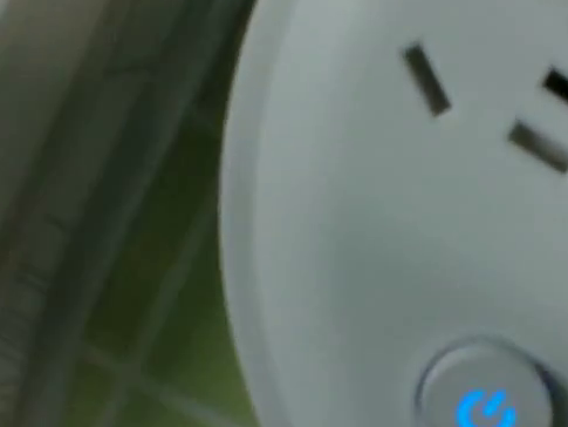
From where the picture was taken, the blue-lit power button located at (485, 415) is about 117 mm away.
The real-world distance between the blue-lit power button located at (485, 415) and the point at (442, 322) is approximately 12 mm.
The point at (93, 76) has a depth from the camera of 135 mm.
